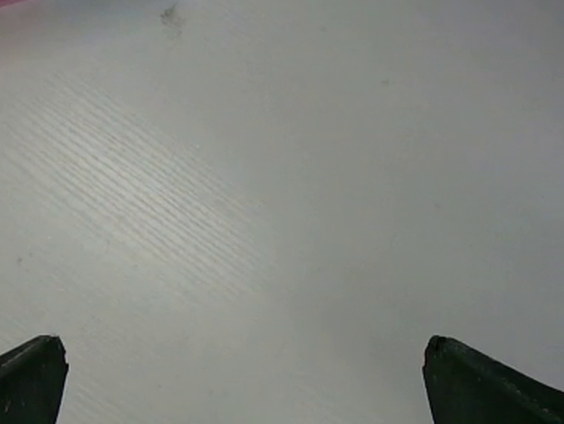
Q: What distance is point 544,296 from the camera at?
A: Maybe 35.3 cm.
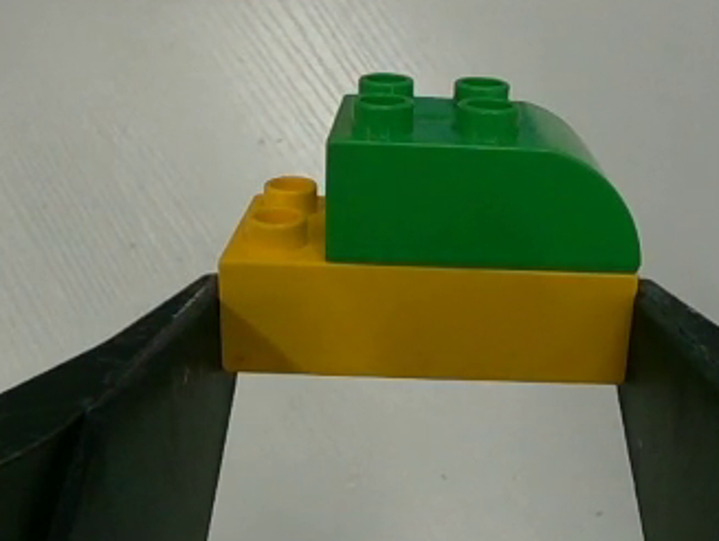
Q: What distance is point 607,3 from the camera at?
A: Maybe 39.4 cm.
